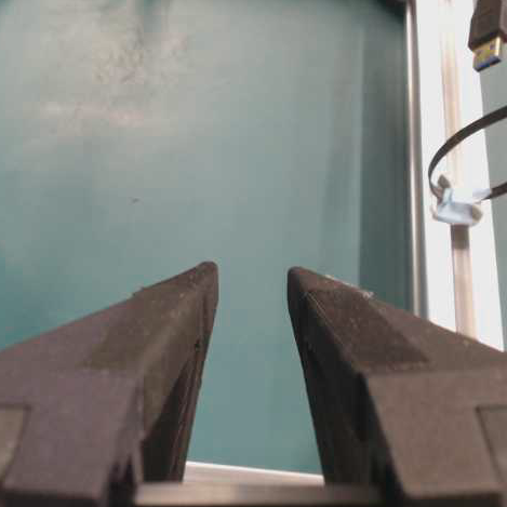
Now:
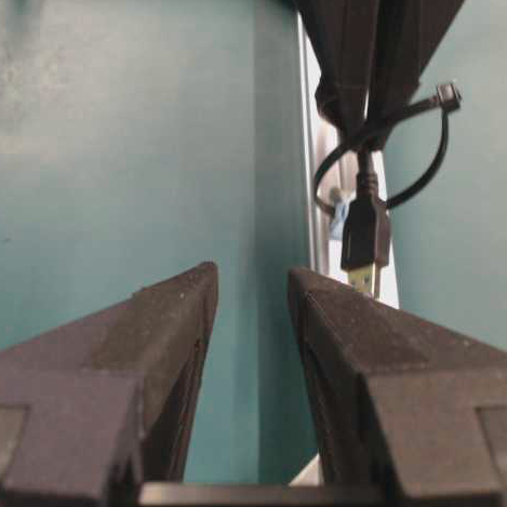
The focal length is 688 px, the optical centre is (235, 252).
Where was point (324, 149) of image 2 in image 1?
[429, 142]
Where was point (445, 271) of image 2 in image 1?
out of view
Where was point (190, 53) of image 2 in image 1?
[304, 50]
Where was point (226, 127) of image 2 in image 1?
[334, 117]
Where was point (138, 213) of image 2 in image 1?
[253, 187]
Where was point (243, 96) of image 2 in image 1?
[351, 92]
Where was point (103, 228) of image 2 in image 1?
[220, 198]
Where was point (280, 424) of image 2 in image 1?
hidden
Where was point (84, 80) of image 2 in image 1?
[207, 67]
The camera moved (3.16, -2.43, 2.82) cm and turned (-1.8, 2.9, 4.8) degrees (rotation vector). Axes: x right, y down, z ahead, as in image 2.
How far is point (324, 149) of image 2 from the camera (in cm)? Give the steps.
Match in image 1: (429, 142)
Lens distortion: small
Corrected for the turn = (429, 142) rotated by (1.8, -2.9, -4.8) degrees = (382, 107)
Shift in x = 382 - 324 = 58 px
Pixels from centre = 382 - 235 = 147 px
Depth = (focal length * move right - pixels from centre * move ahead) / shift = (688 * 3.16 - 147 * 2.82) / 58 = (2174.08 - 414.54) / 58 = 1759.54 / 58 = 30.3 cm
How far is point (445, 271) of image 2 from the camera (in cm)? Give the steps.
Match in image 1: out of view, so can't triangulate
Estimated depth ≈ 30.0 cm
